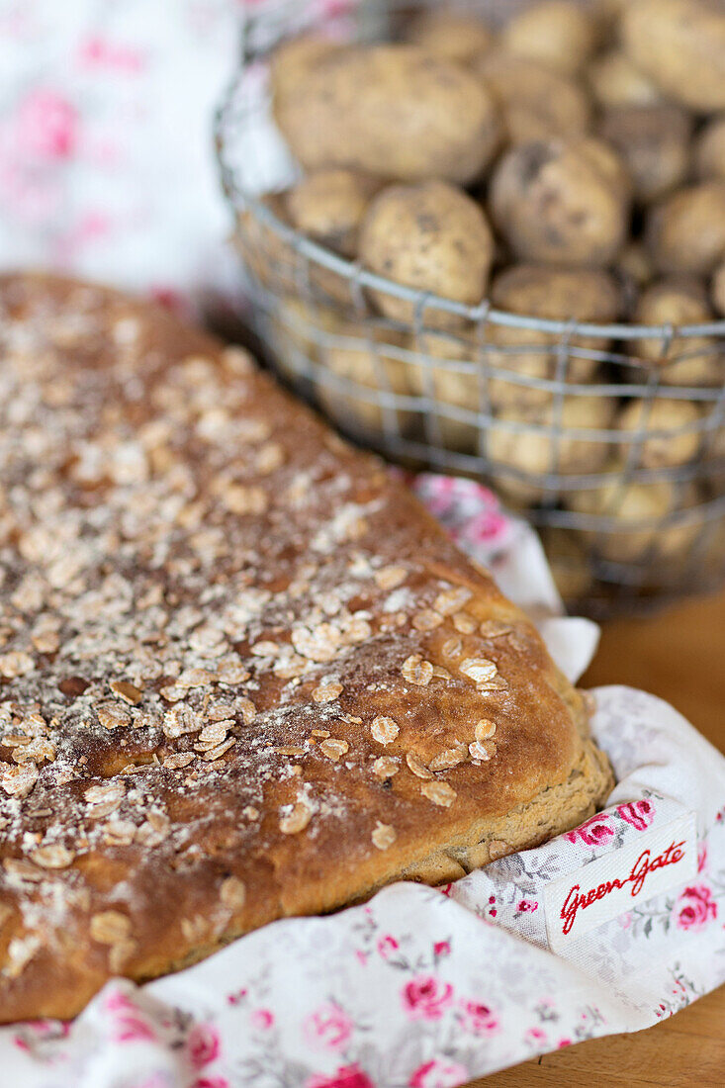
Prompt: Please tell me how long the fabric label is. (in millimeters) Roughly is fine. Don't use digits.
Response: Fifty-two millimetres

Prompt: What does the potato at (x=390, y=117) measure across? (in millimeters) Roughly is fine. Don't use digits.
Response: Forty-nine millimetres

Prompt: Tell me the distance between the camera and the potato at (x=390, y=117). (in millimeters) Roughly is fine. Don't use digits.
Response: Five hundred twenty-seven millimetres

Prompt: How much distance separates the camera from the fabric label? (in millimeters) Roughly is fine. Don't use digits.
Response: Four hundred twenty millimetres

